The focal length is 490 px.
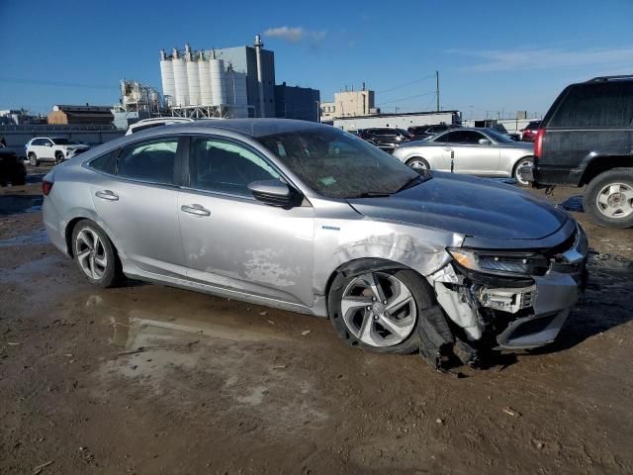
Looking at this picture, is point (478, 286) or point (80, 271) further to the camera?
point (80, 271)

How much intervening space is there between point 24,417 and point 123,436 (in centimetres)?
72

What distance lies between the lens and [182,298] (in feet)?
15.4

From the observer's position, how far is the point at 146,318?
427cm

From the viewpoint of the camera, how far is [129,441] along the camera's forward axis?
2609 mm

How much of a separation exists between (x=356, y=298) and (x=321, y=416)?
0.87 m

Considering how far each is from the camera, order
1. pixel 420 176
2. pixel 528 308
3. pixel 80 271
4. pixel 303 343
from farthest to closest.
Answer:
pixel 80 271 → pixel 420 176 → pixel 303 343 → pixel 528 308

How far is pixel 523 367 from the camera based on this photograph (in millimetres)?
3158

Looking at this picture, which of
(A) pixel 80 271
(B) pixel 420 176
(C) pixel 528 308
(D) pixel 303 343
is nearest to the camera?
(C) pixel 528 308

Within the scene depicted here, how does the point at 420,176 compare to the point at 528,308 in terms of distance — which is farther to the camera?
the point at 420,176

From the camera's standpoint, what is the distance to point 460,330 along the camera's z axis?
3064 mm

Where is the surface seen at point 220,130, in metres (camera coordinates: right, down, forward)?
(-0.79, -0.88, 4.06)

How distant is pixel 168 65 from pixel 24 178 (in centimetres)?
5245

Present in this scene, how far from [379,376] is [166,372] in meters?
1.42

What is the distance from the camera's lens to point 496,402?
110 inches

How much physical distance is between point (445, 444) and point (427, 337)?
2.29ft

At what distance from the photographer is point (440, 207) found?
11.0ft

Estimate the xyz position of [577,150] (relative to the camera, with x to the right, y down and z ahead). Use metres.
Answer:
(3.47, -1.15, 6.58)

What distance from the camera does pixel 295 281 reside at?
140 inches

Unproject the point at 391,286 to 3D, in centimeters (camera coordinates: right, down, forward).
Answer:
(50, 33, 329)

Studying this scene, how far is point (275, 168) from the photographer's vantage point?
369 cm

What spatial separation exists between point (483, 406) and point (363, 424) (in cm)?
69

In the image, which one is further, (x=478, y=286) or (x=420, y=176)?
(x=420, y=176)
